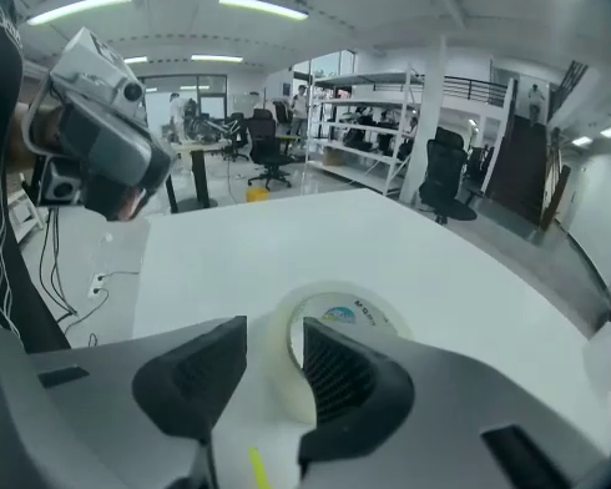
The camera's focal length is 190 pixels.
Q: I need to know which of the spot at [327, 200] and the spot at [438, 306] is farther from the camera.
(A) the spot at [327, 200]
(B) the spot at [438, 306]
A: (A) the spot at [327, 200]
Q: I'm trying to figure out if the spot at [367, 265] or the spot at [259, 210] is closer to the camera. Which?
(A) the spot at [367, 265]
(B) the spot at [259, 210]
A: (A) the spot at [367, 265]
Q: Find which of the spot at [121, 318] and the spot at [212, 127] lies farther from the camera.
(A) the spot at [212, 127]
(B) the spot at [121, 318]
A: (A) the spot at [212, 127]
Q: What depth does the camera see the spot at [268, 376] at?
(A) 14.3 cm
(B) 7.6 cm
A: (A) 14.3 cm
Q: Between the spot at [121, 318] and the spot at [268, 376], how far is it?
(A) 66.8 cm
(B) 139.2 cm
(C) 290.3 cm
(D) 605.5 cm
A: (B) 139.2 cm
